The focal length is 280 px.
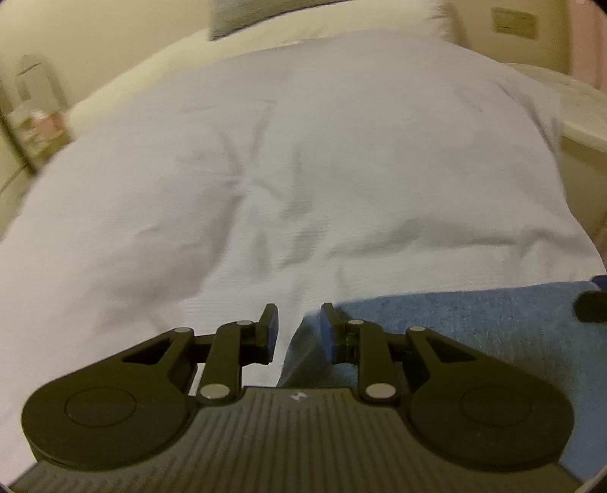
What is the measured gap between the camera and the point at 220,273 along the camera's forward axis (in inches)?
10.10

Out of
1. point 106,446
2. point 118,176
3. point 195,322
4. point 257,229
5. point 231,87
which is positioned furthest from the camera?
point 231,87

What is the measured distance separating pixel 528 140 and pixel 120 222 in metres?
0.455

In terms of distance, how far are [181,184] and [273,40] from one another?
0.477 m

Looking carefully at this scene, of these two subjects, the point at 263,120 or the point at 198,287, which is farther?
the point at 263,120

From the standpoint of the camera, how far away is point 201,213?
29.0 cm

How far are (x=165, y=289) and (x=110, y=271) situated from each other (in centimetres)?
6.8

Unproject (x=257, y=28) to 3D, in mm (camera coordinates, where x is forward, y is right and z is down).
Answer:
(540, -106, -523)

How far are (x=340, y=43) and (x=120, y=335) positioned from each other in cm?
54.0

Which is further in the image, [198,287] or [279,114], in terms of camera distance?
[279,114]

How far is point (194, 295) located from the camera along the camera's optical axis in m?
0.244

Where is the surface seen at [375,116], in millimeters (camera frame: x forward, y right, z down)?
(270, 79, -133)

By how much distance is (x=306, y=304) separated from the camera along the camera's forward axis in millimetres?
214

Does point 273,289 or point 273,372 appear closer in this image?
point 273,372

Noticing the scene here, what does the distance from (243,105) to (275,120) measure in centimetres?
8.8

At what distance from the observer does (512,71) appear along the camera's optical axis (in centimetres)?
32.8

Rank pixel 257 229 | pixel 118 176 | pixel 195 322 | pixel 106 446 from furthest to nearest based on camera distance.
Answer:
pixel 118 176
pixel 257 229
pixel 195 322
pixel 106 446

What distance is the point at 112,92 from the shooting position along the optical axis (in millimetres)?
727

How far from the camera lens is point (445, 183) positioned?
0.703 feet

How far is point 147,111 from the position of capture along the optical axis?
49.4 centimetres

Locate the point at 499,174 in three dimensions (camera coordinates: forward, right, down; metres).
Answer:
(0.198, 0.174, -0.060)

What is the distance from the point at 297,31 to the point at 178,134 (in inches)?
15.55

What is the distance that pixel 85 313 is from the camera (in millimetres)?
216
